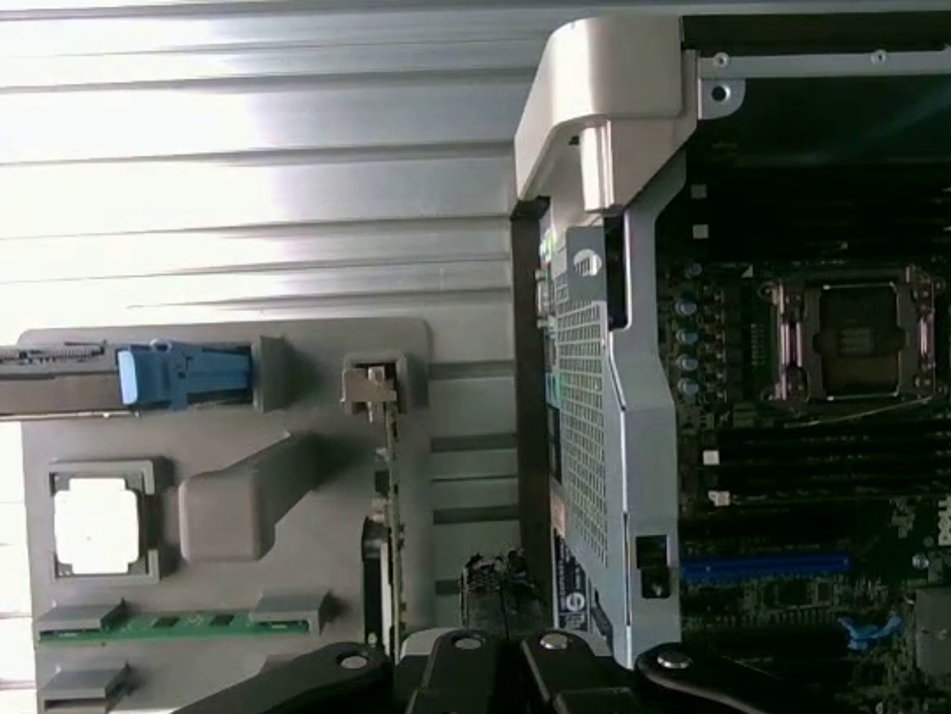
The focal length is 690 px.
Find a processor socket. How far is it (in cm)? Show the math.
Location: (857, 334)
Edge pixels: (777, 338), (933, 331)
Size in pixels = √((933 - 777)² + (338 - 331)²) = 156 px
True size ≈ 8.5 cm
Distance = focal length × true size / size in pixels = 690 × 8.5 / 156 = 37.6 cm
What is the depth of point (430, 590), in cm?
37.8
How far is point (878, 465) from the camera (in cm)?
36.4
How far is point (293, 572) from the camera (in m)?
0.374
